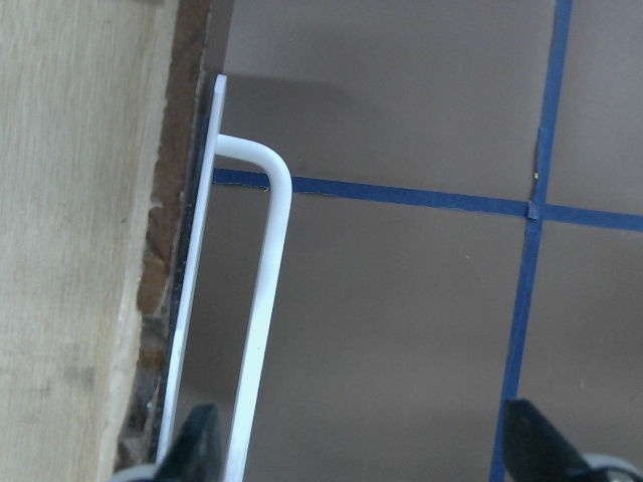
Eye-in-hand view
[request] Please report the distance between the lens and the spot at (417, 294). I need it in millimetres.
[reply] 294 millimeters
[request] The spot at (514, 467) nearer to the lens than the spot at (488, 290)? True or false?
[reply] True
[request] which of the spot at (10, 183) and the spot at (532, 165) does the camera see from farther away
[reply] The spot at (532, 165)
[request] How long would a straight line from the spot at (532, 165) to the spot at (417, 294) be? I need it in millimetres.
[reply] 107 millimeters
